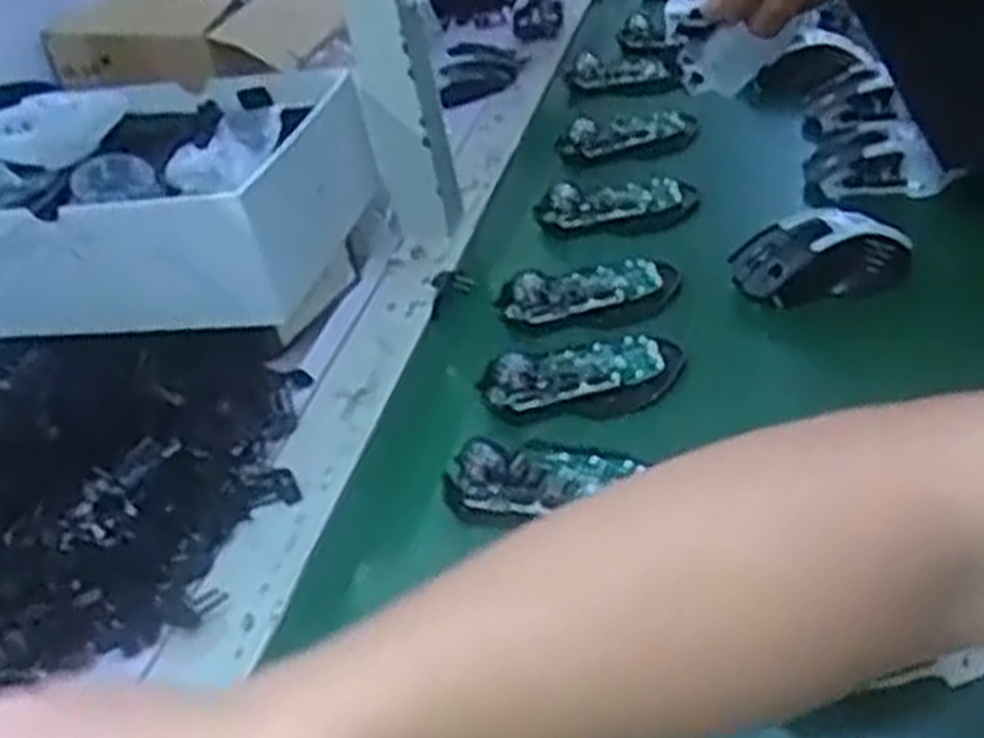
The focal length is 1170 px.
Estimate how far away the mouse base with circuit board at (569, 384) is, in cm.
67.1
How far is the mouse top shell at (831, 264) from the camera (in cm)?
73.5
